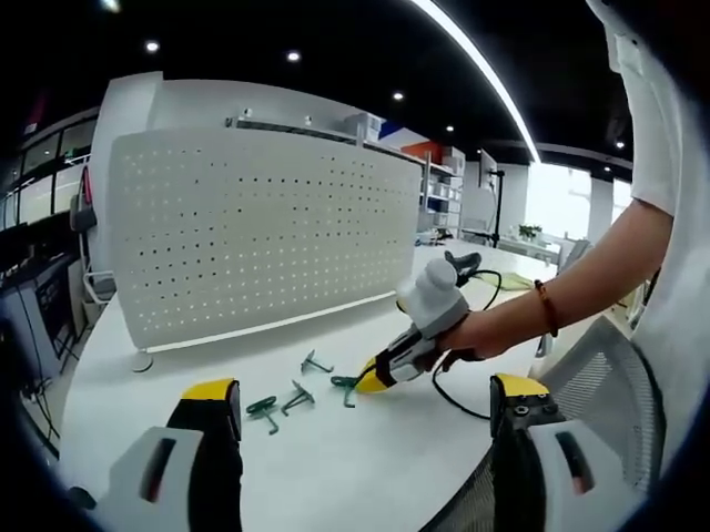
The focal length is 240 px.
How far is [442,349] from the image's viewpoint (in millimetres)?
252

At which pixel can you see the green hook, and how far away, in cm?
[347, 386], 30.3 cm

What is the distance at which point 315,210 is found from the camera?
43.8 centimetres

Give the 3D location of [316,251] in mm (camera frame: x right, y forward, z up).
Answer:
(-89, 465, 40)

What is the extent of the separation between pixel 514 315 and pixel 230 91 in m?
3.21

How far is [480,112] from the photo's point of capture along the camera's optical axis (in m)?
3.10

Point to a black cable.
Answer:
[464, 409]

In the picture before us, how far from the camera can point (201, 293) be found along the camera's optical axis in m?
0.33

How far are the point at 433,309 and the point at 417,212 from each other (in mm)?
456

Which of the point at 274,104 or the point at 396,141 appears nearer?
the point at 274,104

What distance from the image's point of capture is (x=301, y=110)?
2.50m

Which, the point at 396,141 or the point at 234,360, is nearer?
the point at 234,360

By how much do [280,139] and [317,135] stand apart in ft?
8.34

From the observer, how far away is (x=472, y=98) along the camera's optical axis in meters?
2.68

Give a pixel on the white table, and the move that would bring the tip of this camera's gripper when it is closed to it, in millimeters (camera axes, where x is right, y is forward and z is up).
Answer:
[333,464], offset (-26, 57, -152)

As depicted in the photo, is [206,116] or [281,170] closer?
[281,170]

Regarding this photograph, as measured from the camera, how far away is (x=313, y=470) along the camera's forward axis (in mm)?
171

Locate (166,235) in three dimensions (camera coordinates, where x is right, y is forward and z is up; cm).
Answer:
(-30.4, 27.1, 5.6)

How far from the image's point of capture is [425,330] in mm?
247

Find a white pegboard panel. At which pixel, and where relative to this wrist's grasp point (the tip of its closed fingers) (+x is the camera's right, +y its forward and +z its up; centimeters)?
(256, 233), offset (-17.8, 25.1, 11.6)

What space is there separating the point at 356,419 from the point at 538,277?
118.3 cm
